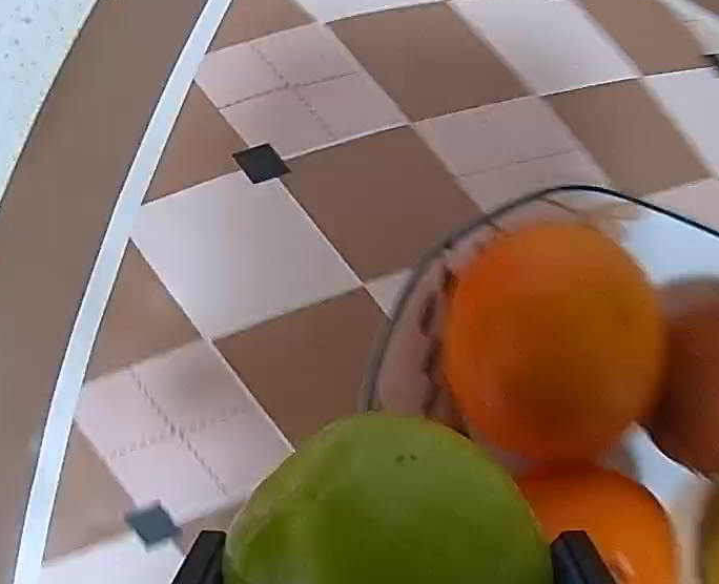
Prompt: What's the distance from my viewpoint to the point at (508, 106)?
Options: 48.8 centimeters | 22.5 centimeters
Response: 22.5 centimeters

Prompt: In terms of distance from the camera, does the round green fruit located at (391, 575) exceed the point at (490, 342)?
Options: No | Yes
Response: No

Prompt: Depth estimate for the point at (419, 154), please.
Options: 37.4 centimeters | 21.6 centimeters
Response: 21.6 centimeters

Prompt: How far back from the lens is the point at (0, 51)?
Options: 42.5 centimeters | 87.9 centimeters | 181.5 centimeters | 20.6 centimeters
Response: 20.6 centimeters

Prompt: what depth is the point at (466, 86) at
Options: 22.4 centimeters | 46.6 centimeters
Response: 22.4 centimeters

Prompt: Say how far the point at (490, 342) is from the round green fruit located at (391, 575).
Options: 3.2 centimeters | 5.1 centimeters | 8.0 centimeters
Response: 8.0 centimeters

